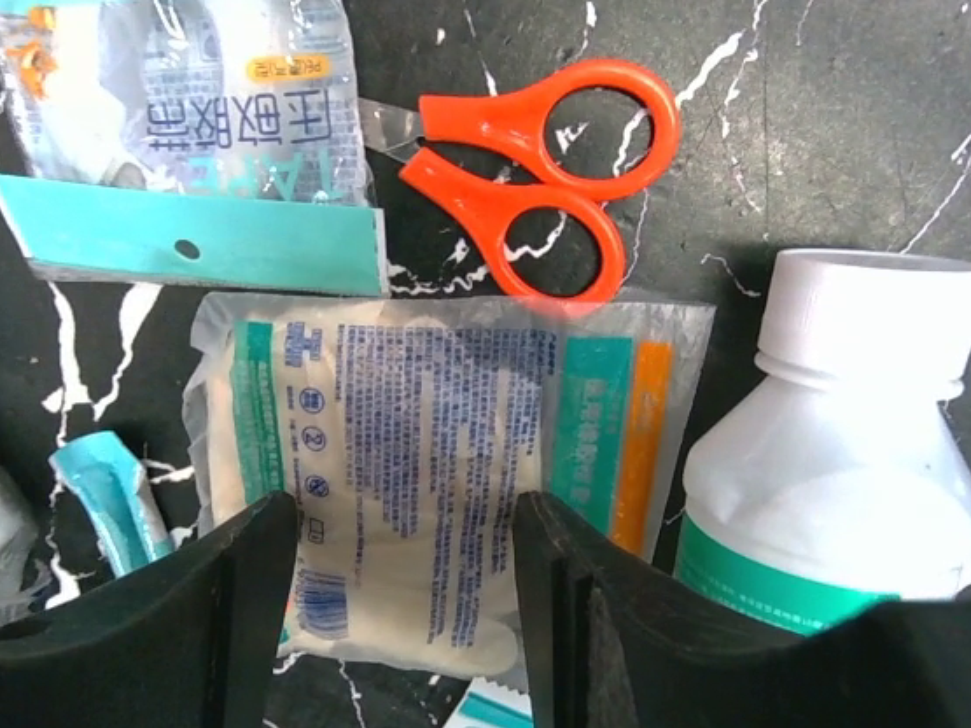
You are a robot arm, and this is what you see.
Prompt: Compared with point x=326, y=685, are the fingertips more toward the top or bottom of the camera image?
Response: top

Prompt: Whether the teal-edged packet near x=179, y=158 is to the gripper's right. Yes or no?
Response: no

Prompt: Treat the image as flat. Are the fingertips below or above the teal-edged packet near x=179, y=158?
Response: below

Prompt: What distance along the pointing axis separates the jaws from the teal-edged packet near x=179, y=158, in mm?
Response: 37

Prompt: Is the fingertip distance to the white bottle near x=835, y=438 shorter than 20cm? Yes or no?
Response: yes

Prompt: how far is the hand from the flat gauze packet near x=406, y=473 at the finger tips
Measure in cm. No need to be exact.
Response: 1

